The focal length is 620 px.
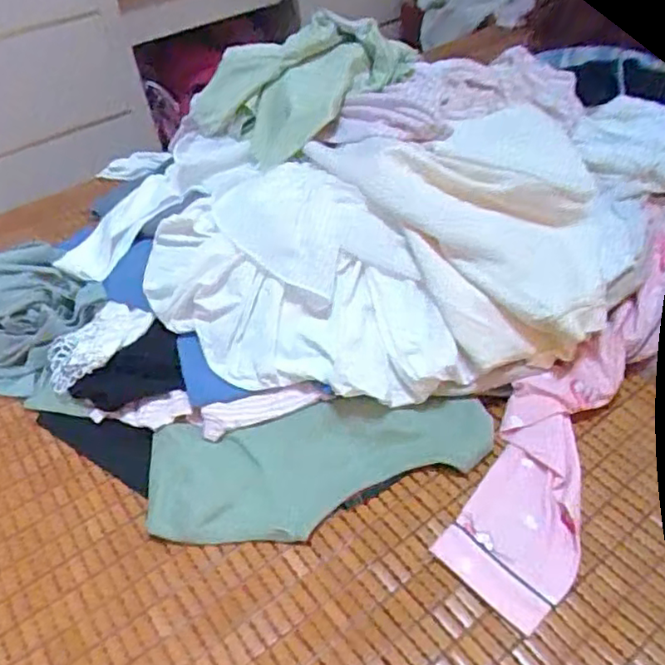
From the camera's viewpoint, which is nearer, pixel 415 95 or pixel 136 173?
pixel 415 95

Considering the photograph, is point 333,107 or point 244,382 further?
point 333,107

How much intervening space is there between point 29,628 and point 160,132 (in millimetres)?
1792

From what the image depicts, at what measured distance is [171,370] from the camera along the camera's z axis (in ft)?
2.40

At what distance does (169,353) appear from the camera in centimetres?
74.6

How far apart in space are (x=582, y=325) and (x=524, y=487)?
178mm

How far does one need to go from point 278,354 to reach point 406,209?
22.3 cm

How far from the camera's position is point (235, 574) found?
1.910 feet

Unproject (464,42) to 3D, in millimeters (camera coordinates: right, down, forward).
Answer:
(361, -794, 1695)

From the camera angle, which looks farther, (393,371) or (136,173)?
(136,173)

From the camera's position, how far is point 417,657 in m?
0.51

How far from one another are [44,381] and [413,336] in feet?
1.53

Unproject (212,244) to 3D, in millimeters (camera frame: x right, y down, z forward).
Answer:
(-150, -110, 772)

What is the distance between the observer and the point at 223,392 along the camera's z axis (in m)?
0.70

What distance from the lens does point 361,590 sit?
0.56 meters

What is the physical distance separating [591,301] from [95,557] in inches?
22.54

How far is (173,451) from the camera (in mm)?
679

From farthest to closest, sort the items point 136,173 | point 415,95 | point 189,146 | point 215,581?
point 136,173 → point 189,146 → point 415,95 → point 215,581

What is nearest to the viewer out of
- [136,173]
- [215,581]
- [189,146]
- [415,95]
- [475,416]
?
[215,581]

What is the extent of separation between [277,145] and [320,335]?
31.8cm

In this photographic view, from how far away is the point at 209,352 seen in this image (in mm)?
728

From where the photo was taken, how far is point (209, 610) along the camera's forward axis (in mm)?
560

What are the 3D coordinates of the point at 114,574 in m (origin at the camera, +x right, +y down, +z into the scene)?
(-0.208, 0.231, 0.590)
